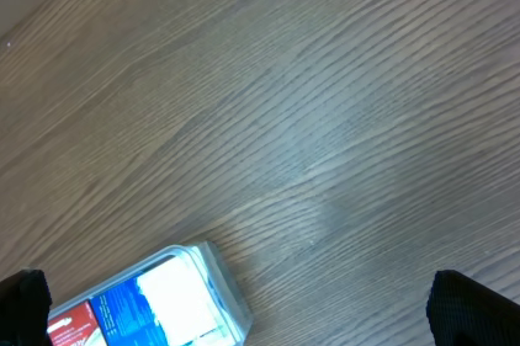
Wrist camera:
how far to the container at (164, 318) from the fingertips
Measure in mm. 379
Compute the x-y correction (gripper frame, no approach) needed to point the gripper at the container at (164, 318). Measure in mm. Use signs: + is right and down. [-76, 279]
